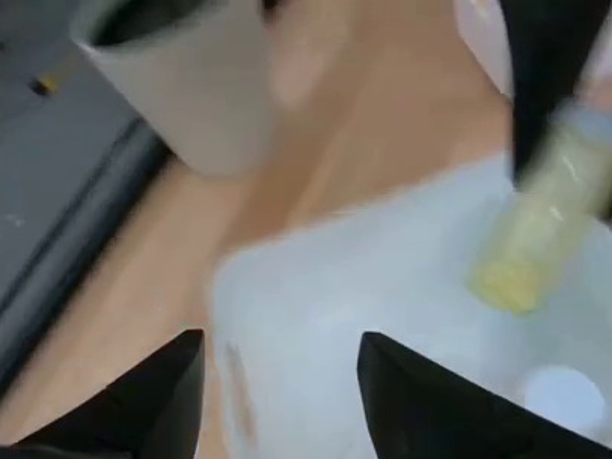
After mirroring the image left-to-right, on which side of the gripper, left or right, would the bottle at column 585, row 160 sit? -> left
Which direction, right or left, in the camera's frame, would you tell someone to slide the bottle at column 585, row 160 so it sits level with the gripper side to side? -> left
